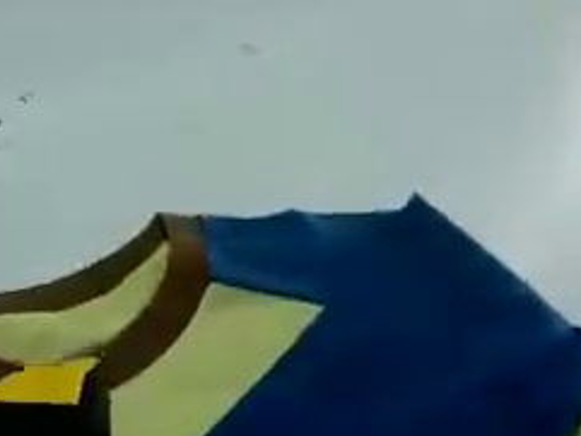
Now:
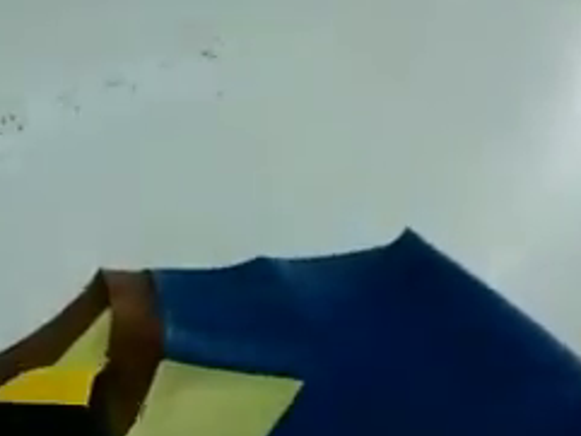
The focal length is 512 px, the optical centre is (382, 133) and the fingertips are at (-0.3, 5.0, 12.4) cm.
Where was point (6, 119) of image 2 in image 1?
[55, 91]
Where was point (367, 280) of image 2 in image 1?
[381, 237]
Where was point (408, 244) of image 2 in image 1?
[416, 207]
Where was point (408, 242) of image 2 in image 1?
[416, 205]
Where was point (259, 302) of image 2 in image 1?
[290, 246]
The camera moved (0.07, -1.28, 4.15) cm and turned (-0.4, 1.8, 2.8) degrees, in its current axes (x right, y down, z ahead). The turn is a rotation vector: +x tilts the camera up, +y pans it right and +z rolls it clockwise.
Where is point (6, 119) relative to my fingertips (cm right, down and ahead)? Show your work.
Same point in image 1: (55, 91)
Lens distortion: too large to triangulate
Estimated depth ≈ 25.0 cm
Right of the camera ≈ -22.9 cm
Down from the camera ≈ -0.9 cm
From the fingertips = (right, down, depth) - fingertips = (-22.9, -0.9, 25.0) - (-0.3, 5.0, 12.4) = (-22.6, -5.9, 12.6) cm
Would the fingertips close on that exact spot? no
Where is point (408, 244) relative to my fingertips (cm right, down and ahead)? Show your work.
Same point in image 1: (416, 207)
Lens distortion: small
Without the rotation = (416, 207) rotated by (0.4, -1.8, -2.8) degrees = (403, 202)
Disparity in y = 202 - 244 = -42 px
Pixels from centre = 202 - 133 = 69 px
Depth = (focal length × move down - pixels from centre × move ahead) / disparity = (512 × (-1.28) - 69 × 4.15) / (-42) = (-655.36 - 286.35) / (-42) = -941.71 / (-42) = 22.4 cm
Right of the camera = (x - centre x) × depth / focal length = (408 - 382) × 22.4 / 512 = 1.1 cm
Down from the camera = (y - centre y) × depth / focal length = (244 - 133) × 22.4 / 512 = 4.9 cm
From the fingertips = (right, down, depth) - fingertips = (1.1, 4.9, 22.4) - (-0.3, 5.0, 12.4) = (1.4, -0.1, 10.0) cm
Would the fingertips close on that exact spot? no
